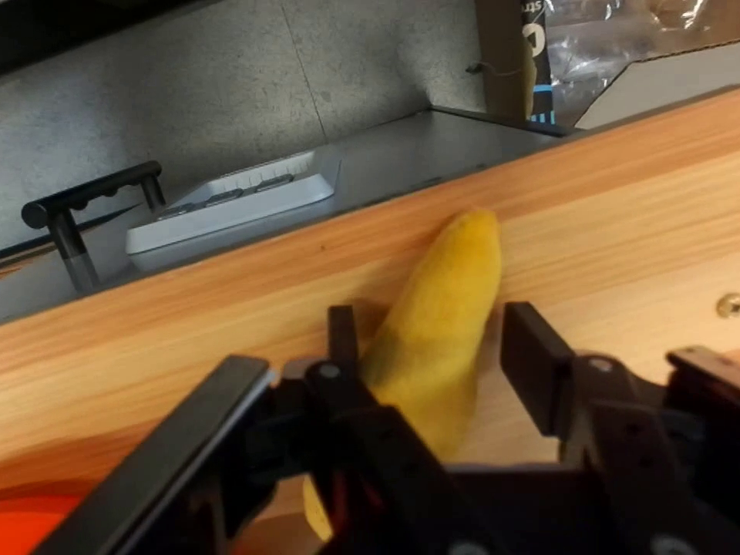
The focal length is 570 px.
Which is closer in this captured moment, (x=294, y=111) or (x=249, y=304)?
(x=249, y=304)

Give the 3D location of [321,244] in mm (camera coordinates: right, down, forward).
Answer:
(-15, -10, 170)

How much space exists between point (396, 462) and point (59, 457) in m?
0.16

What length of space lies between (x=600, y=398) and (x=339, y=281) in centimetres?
8.6

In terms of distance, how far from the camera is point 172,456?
0.294 feet

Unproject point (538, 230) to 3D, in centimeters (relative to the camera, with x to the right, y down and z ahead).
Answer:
(5.0, -1.4, 17.0)

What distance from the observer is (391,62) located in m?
0.72

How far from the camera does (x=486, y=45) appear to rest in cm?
68.0

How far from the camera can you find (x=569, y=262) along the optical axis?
0.566ft

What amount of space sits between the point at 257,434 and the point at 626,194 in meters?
0.12

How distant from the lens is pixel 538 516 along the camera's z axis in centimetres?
8.4

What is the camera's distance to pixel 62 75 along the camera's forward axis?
711 mm

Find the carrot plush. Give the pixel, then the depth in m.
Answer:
(449, 301), 0.153 m

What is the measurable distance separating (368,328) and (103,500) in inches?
4.22

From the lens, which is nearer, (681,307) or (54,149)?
(681,307)

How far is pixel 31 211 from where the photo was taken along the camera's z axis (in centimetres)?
32.4

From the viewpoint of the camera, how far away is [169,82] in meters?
0.72

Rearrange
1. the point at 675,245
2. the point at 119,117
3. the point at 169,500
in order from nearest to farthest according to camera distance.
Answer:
the point at 169,500 → the point at 675,245 → the point at 119,117
